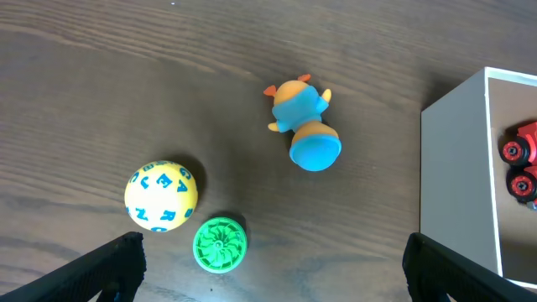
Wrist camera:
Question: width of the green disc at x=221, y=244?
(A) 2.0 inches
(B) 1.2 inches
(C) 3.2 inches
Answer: A

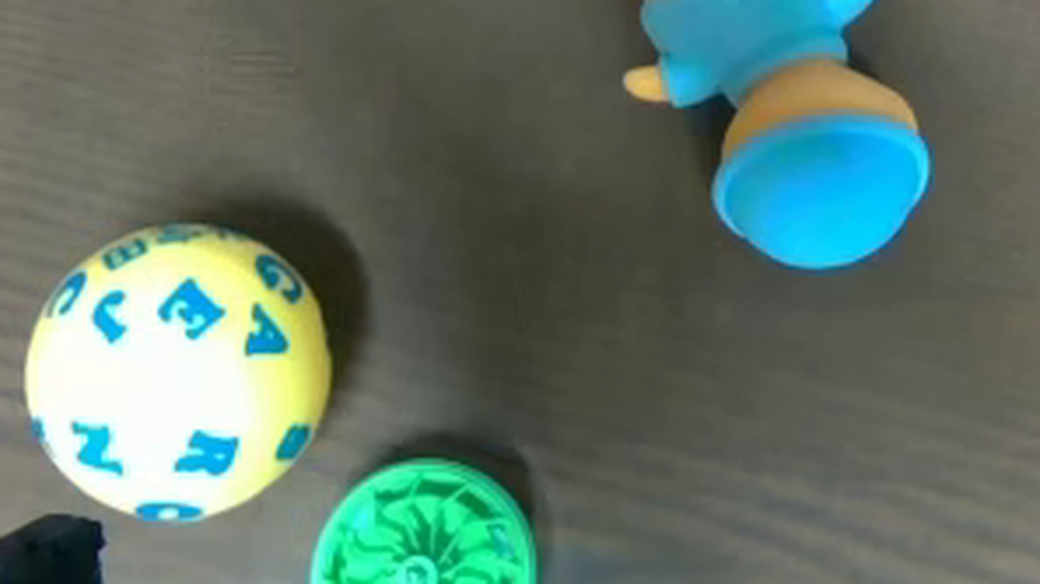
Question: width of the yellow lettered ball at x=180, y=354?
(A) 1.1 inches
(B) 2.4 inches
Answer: B

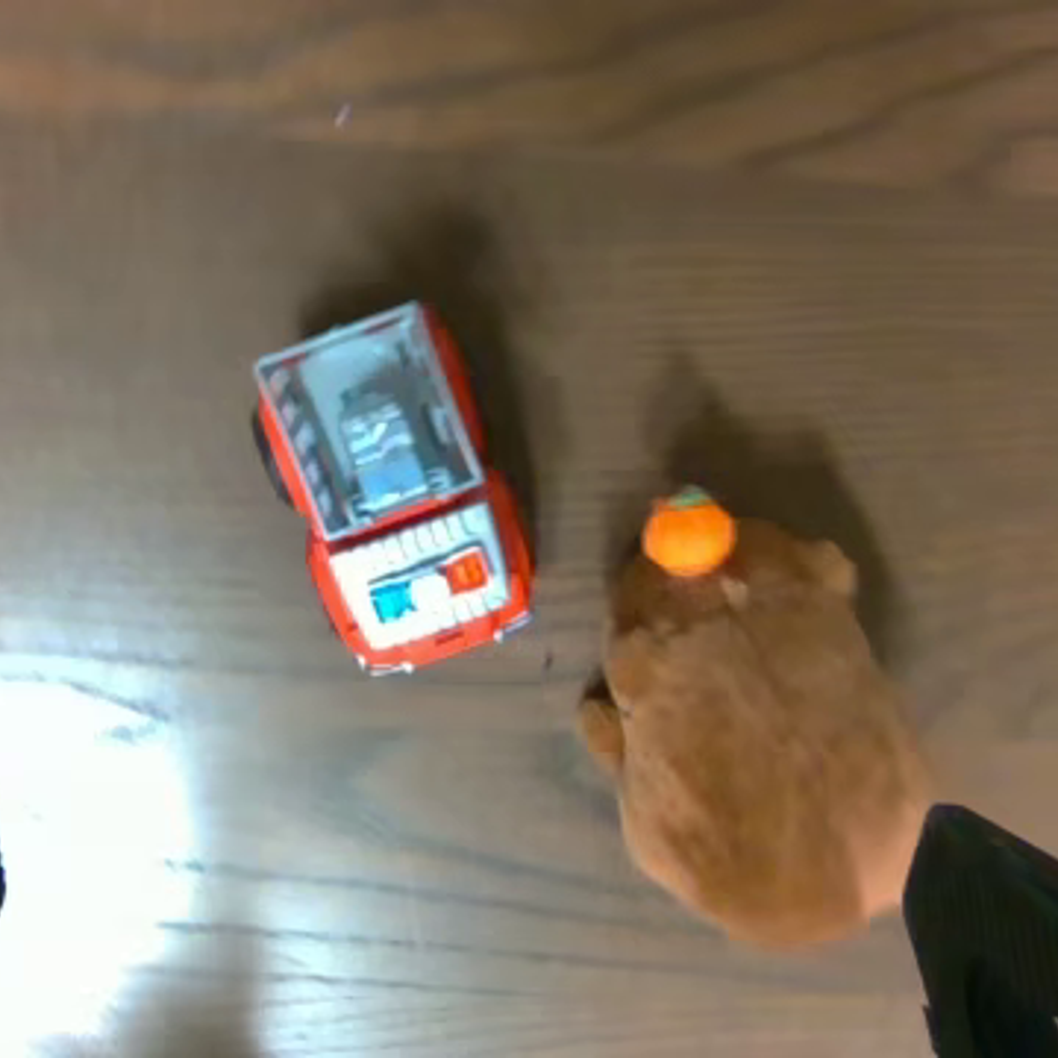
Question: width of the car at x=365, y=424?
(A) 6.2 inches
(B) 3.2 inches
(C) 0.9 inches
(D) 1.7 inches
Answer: D

